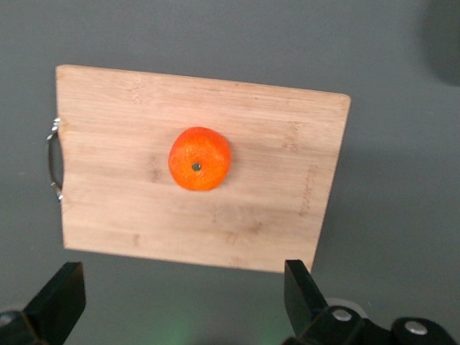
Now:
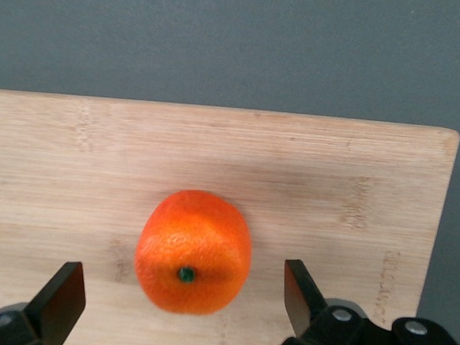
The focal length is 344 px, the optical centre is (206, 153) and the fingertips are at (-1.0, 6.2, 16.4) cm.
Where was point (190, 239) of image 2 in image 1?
[198, 148]
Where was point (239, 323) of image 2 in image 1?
[224, 208]
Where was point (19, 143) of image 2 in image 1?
[98, 98]
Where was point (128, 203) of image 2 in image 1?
[161, 134]
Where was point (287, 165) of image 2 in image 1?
[253, 114]
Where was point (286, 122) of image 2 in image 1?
[252, 89]
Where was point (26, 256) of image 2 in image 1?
[99, 166]
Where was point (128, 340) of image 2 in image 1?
[158, 218]
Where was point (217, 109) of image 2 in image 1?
[214, 80]
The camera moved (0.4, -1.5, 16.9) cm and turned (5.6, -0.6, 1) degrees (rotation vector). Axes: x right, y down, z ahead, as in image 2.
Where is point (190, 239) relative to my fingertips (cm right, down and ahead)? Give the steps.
Same point in image 1: (198, 148)
Lens distortion: small
With the camera's turn undone = (198, 148) rotated by (-5.6, 0.6, -1) degrees = (202, 182)
Disparity in y = 182 - 239 = -57 px
Pixels from centre = 182 - 153 = 29 px
Depth = (focal length × move down - pixels from centre × move ahead) / disparity = (344 × (-1.5) - 29 × 16.9) / (-57) = (-516 - 490.1) / (-57) = -1006.1 / (-57) = 17.7 cm
Right of the camera = (x - centre x) × depth / focal length = (190 - 206) × 17.7 / 344 = -0.8 cm
Down from the camera = (y - centre y) × depth / focal length = (239 - 153) × 17.7 / 344 = 4.4 cm
From the fingertips = (right, down, depth) - fingertips = (-0.8, 4.4, 17.7) - (-1.0, 6.2, 16.4) = (0.2, -1.8, 1.3) cm
Between the fingers? maybe
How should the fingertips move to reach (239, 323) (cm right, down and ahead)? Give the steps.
Same point in image 1: (224, 208)
Lens distortion: small
With the camera's turn undone = (224, 208) rotated by (-5.6, 0.6, -1) degrees = (229, 243)
Disparity in y = 243 - 323 = -80 px
Pixels from centre = 243 - 153 = 90 px
Depth = (focal length × move down - pixels from centre × move ahead) / disparity = (344 × (-1.5) - 90 × 16.9) / (-80) = (-516 - 1521) / (-80) = -2037 / (-80) = 25.5 cm
Right of the camera = (x - centre x) × depth / focal length = (239 - 206) × 25.5 / 344 = 2.4 cm
Down from the camera = (y - centre y) × depth / focal length = (323 - 153) × 25.5 / 344 = 12.6 cm
From the fingertips = (right, down, depth) - fingertips = (2.4, 12.6, 25.5) - (-1.0, 6.2, 16.4) = (3.4, 6.4, 9.1) cm
Between the fingers? no
